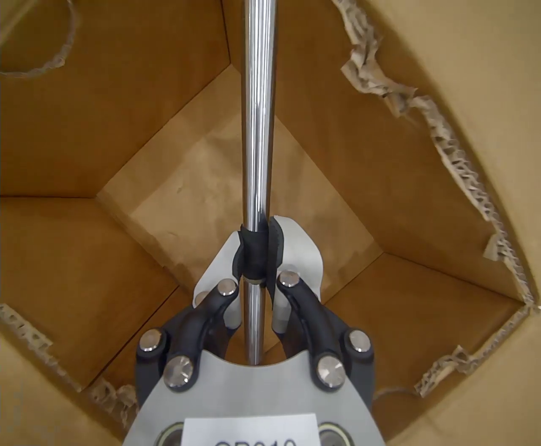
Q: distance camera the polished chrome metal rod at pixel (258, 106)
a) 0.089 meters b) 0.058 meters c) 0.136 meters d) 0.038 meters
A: a) 0.089 meters
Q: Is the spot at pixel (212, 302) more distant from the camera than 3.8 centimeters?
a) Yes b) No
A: a) Yes
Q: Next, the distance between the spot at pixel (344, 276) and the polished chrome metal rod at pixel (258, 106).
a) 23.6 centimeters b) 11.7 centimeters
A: a) 23.6 centimeters
